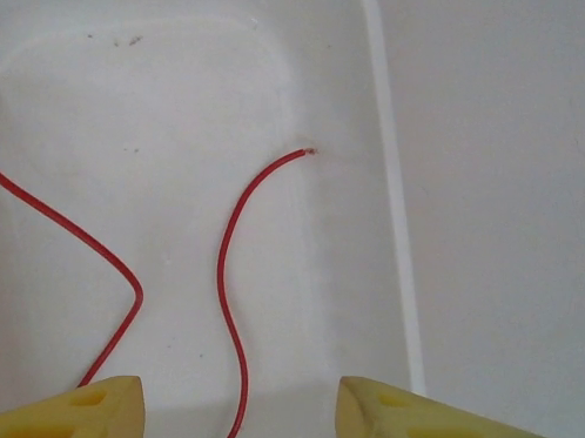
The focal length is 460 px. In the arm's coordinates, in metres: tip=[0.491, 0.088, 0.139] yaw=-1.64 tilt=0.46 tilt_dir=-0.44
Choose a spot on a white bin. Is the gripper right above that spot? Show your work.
White bin: at (387, 188)
Where the gripper would land: (195, 298)
Gap right in the image ≈ 0.061 m
Gap up in the image ≈ 0.046 m
Image right, in the arm's axes = (cos(yaw), sin(yaw)) = (cos(-1.64), sin(-1.64)) = (-0.069, -0.998)
Image up, in the arm's axes = (-sin(yaw), cos(yaw)) = (0.998, -0.069)
Move = gap right × image right + gap up × image up = 0.061 × (-0.069, -0.998) + 0.046 × (0.998, -0.069) = (0.042, -0.064) m
New position = tip + move = (0.491, 0.088) + (0.042, -0.064) = (0.533, 0.024) m
Length of the move = √(0.042² + (-0.064)²) = 0.077 m
Lined up (within 0.02 m)? 0.077 ≥ 0.02, so no
